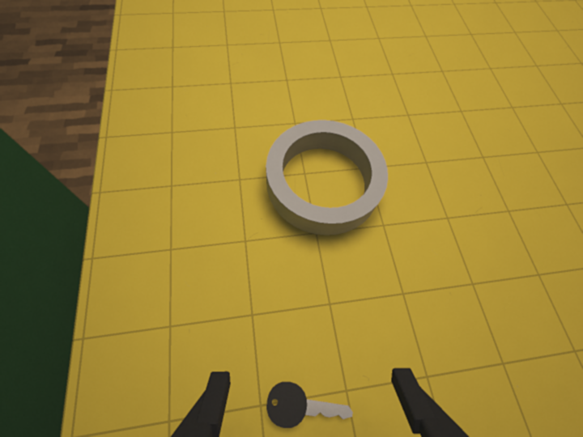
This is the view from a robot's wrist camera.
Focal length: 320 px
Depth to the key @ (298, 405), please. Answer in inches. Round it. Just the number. 8
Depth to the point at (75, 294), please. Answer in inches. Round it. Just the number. 31
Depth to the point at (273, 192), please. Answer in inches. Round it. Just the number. 10
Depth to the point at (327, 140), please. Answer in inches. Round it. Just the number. 12
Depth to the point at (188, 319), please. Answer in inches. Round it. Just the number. 9
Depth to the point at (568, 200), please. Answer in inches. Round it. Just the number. 12
